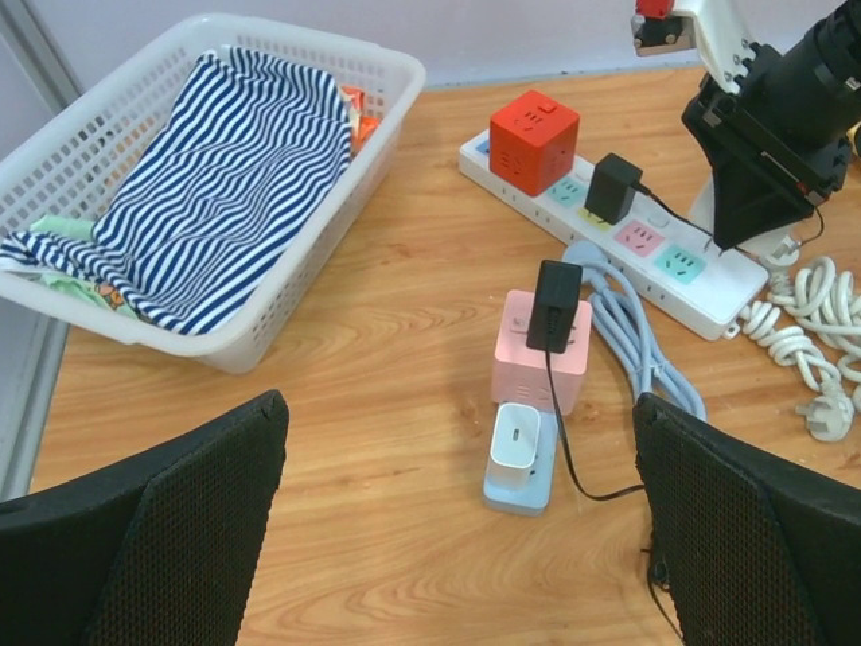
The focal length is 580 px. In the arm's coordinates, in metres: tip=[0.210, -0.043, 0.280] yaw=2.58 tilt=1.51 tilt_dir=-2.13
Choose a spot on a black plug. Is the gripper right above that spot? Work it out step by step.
Black plug: at (557, 279)
Spot straight below the gripper: (463, 612)
Error right in the image ≈ 0.055 m
Error up in the image ≈ 0.157 m
Image right, in the arm's axes = (cos(yaw), sin(yaw)) = (cos(2.58), sin(2.58)) = (-0.846, 0.533)
Image up, in the arm's axes = (-sin(yaw), cos(yaw)) = (-0.533, -0.846)
Move = error right × image right + error up × image up = 0.055 × (-0.846, 0.533) + 0.157 × (-0.533, -0.846) = (-0.130, -0.104) m
Goal = tip + move = (0.210, -0.043) + (-0.130, -0.104) = (0.080, -0.147) m
Length of the move = √((-0.130)² + (-0.104)²) = 0.166 m
Lined up (within 0.02 m)? 0.166 ≥ 0.02, so no
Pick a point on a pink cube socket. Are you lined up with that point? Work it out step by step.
Pink cube socket: at (518, 362)
Spot straight below the gripper: (463, 612)
Error right in the image ≈ 0.034 m
Error up in the image ≈ 0.131 m
Image right, in the arm's axes = (cos(yaw), sin(yaw)) = (cos(2.58), sin(2.58)) = (-0.846, 0.533)
Image up, in the arm's axes = (-sin(yaw), cos(yaw)) = (-0.533, -0.846)
Move = error right × image right + error up × image up = 0.034 × (-0.846, 0.533) + 0.131 × (-0.533, -0.846) = (-0.099, -0.093) m
Goal = tip + move = (0.210, -0.043) + (-0.099, -0.093) = (0.111, -0.136) m
Length of the move = √((-0.099)² + (-0.093)²) = 0.136 m
Lined up (within 0.02 m)? 0.136 ≥ 0.02, so no
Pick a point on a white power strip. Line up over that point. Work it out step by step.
White power strip: at (700, 283)
Spot straight below the gripper: (463, 612)
Error right in the image ≈ 0.192 m
Error up in the image ≈ 0.246 m
Image right, in the arm's axes = (cos(yaw), sin(yaw)) = (cos(2.58), sin(2.58)) = (-0.846, 0.533)
Image up, in the arm's axes = (-sin(yaw), cos(yaw)) = (-0.533, -0.846)
Move = error right × image right + error up × image up = 0.192 × (-0.846, 0.533) + 0.246 × (-0.533, -0.846) = (-0.294, -0.106) m
Goal = tip + move = (0.210, -0.043) + (-0.294, -0.106) = (-0.084, -0.149) m
Length of the move = √((-0.294)² + (-0.106)²) = 0.313 m
Lined up before moving (within 0.02 m)? 0.313 ≥ 0.02, so no
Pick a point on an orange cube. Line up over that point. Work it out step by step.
Orange cube: at (534, 127)
Spot straight below the gripper: (463, 612)
Error right in the image ≈ 0.055 m
Error up in the image ≈ 0.363 m
Image right, in the arm's axes = (cos(yaw), sin(yaw)) = (cos(2.58), sin(2.58)) = (-0.846, 0.533)
Image up, in the arm's axes = (-sin(yaw), cos(yaw)) = (-0.533, -0.846)
Move = error right × image right + error up × image up = 0.055 × (-0.846, 0.533) + 0.363 × (-0.533, -0.846) = (-0.240, -0.278) m
Goal = tip + move = (0.210, -0.043) + (-0.240, -0.278) = (-0.030, -0.321) m
Length of the move = √((-0.240)² + (-0.278)²) = 0.367 m
Lined up before moving (within 0.02 m)? 0.367 ≥ 0.02, so no
